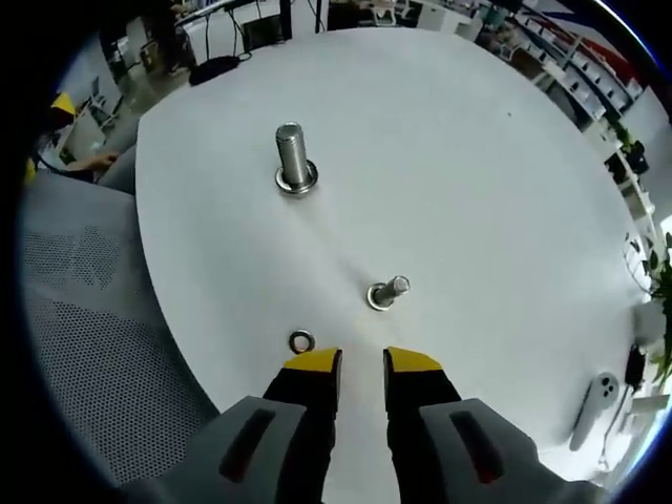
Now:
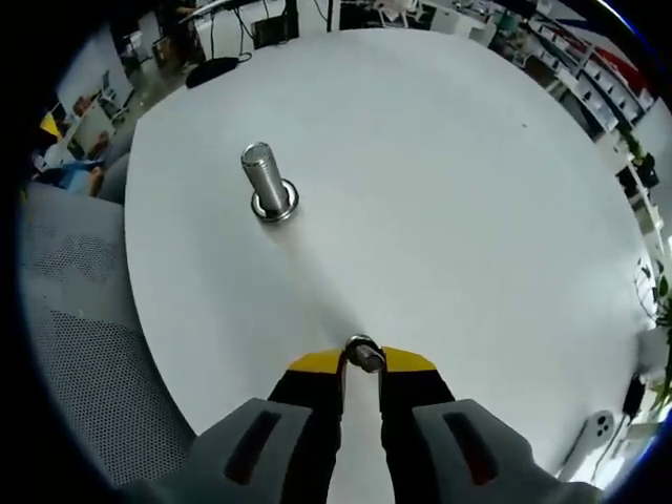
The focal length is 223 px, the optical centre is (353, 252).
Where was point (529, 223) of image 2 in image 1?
[517, 196]
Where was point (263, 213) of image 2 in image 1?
[286, 186]
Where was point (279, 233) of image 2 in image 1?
[300, 205]
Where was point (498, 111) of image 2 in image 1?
[484, 102]
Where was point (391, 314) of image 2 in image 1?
[405, 270]
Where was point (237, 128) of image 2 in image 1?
[248, 120]
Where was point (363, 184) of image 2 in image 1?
[371, 164]
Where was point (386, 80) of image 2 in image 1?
[381, 76]
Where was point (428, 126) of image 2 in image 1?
[422, 116]
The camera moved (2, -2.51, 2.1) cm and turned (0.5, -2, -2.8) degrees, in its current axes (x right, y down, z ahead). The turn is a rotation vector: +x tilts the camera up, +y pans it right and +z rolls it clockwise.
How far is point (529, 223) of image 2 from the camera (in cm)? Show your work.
In image 1: (517, 196)
Lens distortion: too large to triangulate
Depth by eye ≈ 19.1 cm
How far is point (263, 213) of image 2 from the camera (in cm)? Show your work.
In image 1: (286, 186)
Lens distortion: too large to triangulate
Depth by eye ≈ 15.5 cm
